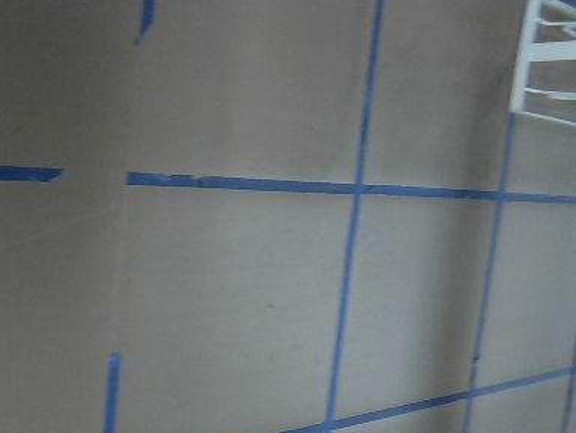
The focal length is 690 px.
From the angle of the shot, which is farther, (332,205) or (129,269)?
(332,205)

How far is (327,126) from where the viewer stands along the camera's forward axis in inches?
25.49

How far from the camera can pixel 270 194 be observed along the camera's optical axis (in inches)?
24.16

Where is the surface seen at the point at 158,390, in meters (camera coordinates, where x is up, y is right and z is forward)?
(-0.144, -0.106, 0.561)

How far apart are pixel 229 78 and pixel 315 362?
0.29m

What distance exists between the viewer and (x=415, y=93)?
2.365ft

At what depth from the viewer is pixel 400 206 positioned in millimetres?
727

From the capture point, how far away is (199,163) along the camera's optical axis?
56.0cm

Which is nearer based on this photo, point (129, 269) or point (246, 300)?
point (129, 269)

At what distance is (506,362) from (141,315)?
539 mm

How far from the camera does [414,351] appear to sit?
774 millimetres

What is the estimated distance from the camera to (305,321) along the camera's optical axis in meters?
0.66

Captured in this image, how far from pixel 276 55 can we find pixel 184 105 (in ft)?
0.34

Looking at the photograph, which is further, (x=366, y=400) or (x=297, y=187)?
(x=366, y=400)

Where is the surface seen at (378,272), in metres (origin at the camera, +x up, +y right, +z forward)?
(-0.057, 0.091, 0.718)

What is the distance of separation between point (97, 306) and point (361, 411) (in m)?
0.34

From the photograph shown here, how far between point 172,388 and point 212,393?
44mm

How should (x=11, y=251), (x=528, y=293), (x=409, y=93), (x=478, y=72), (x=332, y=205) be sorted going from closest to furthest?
(x=11, y=251) < (x=332, y=205) < (x=409, y=93) < (x=478, y=72) < (x=528, y=293)

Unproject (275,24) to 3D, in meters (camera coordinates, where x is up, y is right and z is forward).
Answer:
(0.163, -0.011, 0.593)

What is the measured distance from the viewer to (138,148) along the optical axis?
1.712ft

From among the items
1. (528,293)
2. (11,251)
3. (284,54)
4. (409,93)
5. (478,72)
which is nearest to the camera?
(11,251)

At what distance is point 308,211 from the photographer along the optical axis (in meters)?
0.64

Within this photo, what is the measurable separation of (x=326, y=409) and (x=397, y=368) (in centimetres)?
10.7
